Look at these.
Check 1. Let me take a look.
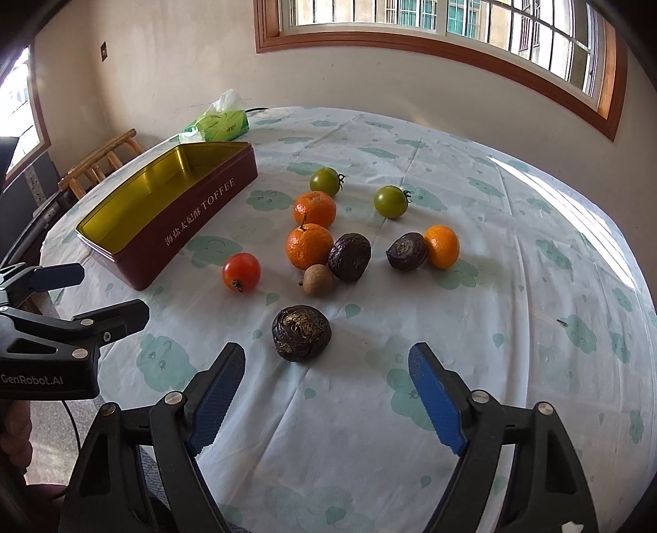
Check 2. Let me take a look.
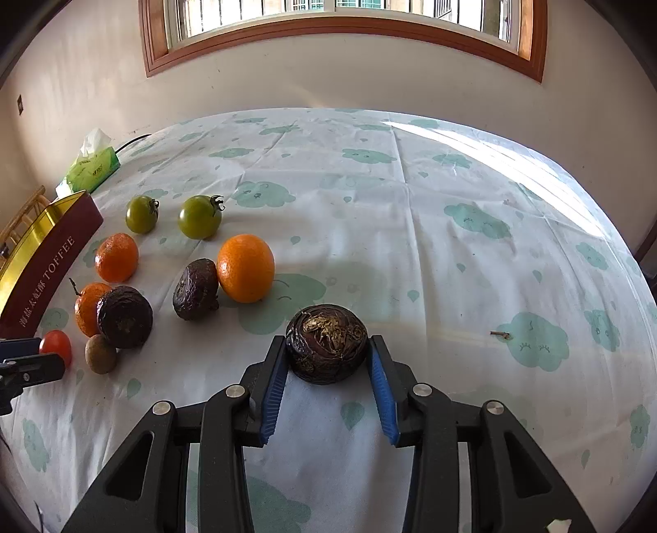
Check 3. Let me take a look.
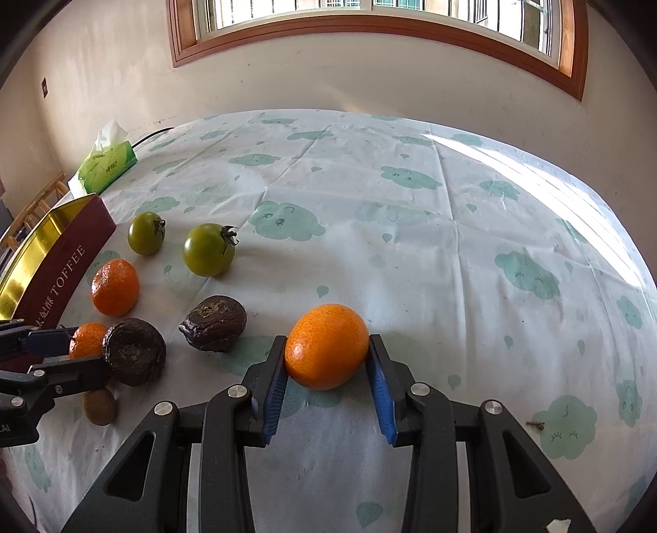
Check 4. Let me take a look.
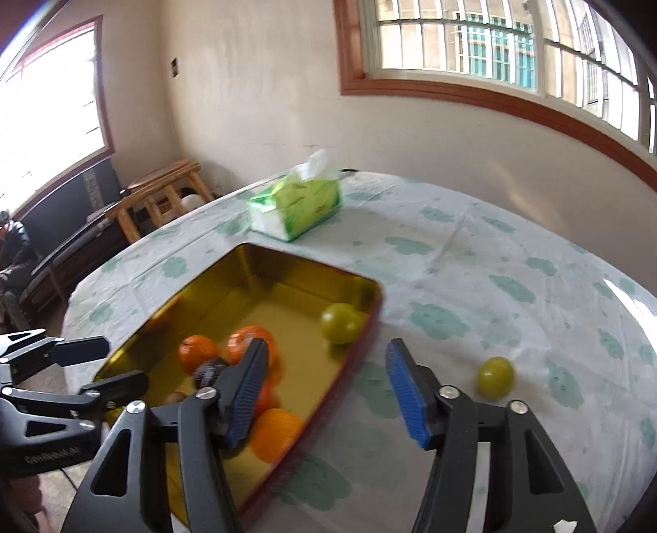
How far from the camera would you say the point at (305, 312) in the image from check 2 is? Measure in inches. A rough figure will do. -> 5 inches
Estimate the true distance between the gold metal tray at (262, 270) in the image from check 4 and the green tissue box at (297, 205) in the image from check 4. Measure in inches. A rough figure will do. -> 5 inches
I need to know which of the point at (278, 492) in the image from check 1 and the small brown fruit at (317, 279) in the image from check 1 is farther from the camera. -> the small brown fruit at (317, 279) in the image from check 1
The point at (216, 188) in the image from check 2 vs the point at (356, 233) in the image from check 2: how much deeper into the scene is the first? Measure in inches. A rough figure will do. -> 2 inches
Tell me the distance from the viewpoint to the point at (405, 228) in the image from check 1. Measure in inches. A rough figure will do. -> 10 inches
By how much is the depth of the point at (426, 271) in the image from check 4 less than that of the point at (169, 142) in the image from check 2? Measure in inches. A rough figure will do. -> 4 inches
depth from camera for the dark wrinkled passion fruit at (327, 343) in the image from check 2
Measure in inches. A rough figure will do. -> 4 inches
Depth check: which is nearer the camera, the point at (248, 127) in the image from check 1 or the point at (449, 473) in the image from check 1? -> the point at (449, 473) in the image from check 1
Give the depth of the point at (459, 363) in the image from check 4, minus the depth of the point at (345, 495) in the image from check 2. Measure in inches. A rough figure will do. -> 5 inches
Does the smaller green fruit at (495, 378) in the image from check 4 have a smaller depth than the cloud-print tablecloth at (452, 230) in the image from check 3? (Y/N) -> Y
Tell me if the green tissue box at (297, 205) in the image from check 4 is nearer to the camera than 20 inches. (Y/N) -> Y
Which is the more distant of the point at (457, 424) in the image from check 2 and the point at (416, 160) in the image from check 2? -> the point at (416, 160) in the image from check 2
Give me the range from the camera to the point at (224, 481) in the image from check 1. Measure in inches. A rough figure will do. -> 4 inches
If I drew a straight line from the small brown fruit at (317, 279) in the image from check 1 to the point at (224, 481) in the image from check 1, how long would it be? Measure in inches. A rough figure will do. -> 6 inches
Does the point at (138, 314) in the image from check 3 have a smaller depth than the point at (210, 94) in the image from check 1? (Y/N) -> Y
